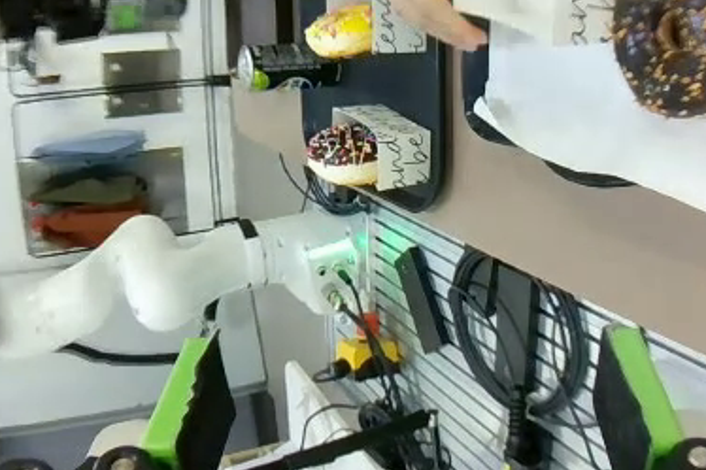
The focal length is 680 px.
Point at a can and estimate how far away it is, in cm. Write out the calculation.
Pixel: (267, 65)
Opposite edges: (236, 68), (340, 64)
Apparent span = √((340 - 236)² + (68 - 64)²) = 104 px
Physical span ≈ 12.0 cm
Depth = focal length · physical span / apparent span = 680 · 12.0 / 104 = 78.5 cm
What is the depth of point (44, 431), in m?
4.26
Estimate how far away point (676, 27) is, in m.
0.32
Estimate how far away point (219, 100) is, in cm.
461.2
